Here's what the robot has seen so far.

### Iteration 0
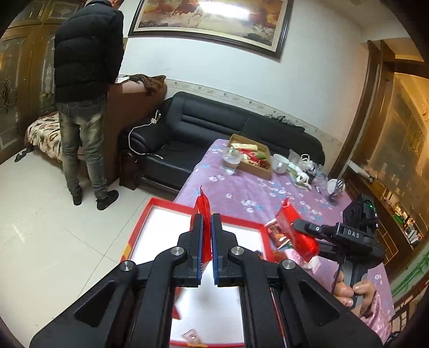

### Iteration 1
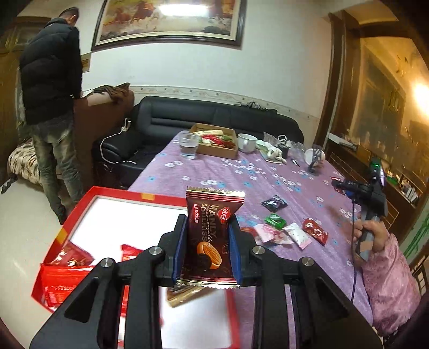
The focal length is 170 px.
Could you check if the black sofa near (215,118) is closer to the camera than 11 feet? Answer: Yes
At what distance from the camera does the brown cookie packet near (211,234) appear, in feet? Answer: ~0.3 feet
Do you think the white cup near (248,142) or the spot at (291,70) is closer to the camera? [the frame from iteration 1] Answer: The white cup near (248,142)
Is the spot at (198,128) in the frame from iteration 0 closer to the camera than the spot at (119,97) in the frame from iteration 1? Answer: No
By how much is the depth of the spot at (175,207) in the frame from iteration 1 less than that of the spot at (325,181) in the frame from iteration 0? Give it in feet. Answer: 1.3 feet
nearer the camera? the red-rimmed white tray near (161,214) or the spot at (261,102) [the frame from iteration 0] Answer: The red-rimmed white tray near (161,214)
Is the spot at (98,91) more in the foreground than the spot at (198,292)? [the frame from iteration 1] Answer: No
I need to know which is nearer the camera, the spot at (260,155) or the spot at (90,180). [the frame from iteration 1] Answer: The spot at (260,155)
